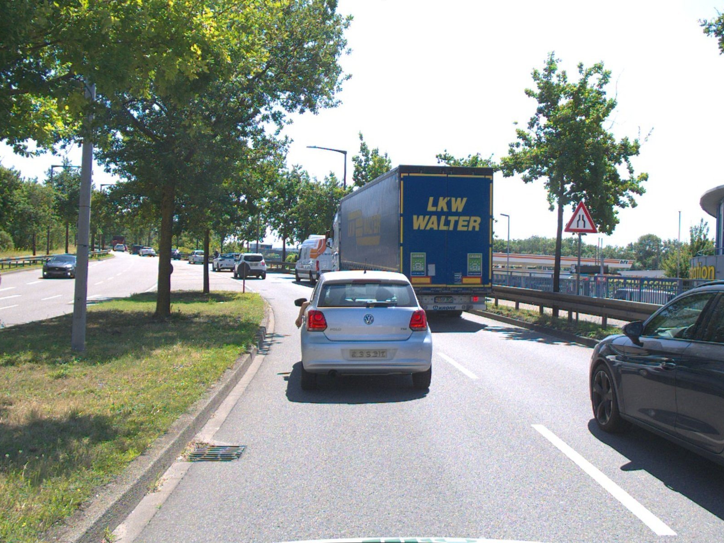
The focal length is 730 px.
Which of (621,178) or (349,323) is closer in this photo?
(349,323)

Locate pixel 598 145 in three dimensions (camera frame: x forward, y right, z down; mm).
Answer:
(17955, 5862, -2964)

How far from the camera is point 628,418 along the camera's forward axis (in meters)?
6.62

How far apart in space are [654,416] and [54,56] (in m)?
6.02

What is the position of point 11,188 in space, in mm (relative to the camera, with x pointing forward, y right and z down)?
(50141, -23728, -5332)

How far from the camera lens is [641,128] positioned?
64.0 feet

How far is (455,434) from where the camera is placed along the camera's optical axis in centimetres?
675

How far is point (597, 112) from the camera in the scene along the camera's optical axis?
17.7 meters

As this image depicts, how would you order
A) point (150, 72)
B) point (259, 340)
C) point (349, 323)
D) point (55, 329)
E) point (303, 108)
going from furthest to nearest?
point (303, 108)
point (55, 329)
point (259, 340)
point (349, 323)
point (150, 72)

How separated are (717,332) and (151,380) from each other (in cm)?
633

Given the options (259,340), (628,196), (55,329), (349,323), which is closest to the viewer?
(349,323)

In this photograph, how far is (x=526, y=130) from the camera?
20.3 metres

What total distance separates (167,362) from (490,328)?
9.47 meters

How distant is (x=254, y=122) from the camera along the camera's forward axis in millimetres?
19304

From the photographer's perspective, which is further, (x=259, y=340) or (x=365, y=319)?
(x=259, y=340)

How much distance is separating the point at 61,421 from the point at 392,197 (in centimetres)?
1415

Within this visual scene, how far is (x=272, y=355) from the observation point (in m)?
12.7

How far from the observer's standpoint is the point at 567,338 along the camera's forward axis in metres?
15.9

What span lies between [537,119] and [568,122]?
1554mm

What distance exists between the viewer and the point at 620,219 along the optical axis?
20531mm

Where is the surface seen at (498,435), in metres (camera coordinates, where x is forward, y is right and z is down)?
(6.76, 1.27, 1.45)

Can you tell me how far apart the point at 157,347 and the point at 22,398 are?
4.57 meters

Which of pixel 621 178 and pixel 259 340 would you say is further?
pixel 621 178
